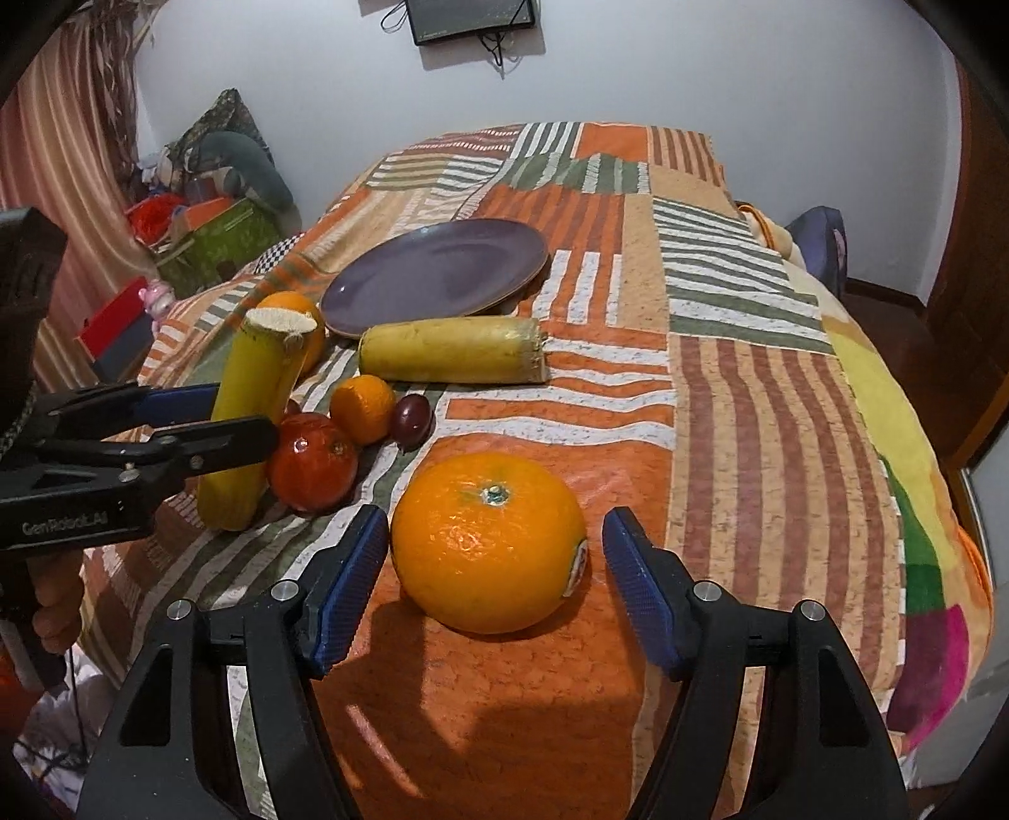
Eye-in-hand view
[request] Which lies at the greater depth: the striped patchwork cloth at (712, 397) or the orange at (489, 530)?
[reply] the striped patchwork cloth
[request] Set the gripper width for the orange at (489, 530): how wide is it (centimeters)?
[reply] 5.7 centimeters
[request] Which sits in front relative to the camera, the sticker at (579, 562) or the purple plate at (449, 269)?
[reply] the sticker
[request] The striped patchwork cloth at (712, 397) and the purple plate at (449, 269): distance (centimeters)?
[reply] 23.6 centimeters
